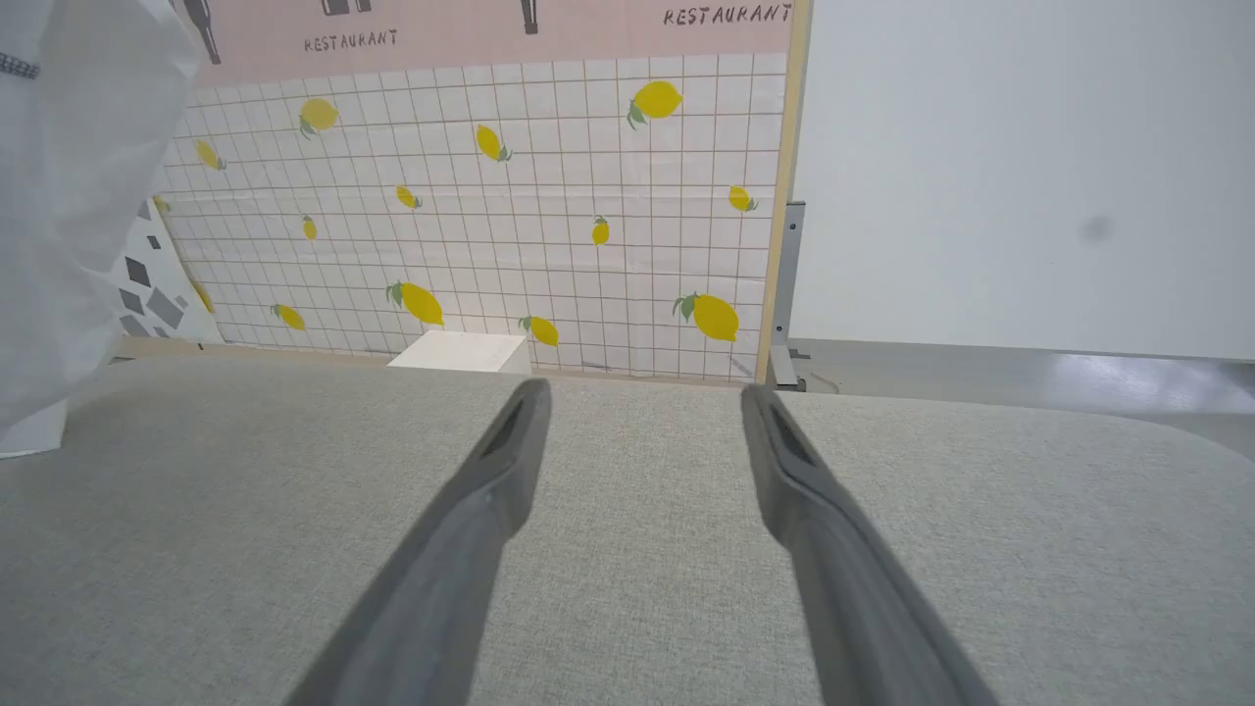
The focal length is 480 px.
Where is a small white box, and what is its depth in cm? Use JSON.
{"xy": [461, 351], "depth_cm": 93.6}
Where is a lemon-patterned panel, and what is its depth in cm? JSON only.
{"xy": [489, 195], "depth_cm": 85.3}
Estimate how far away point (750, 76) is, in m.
0.69
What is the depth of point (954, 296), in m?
0.95
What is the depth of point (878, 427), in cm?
33.9
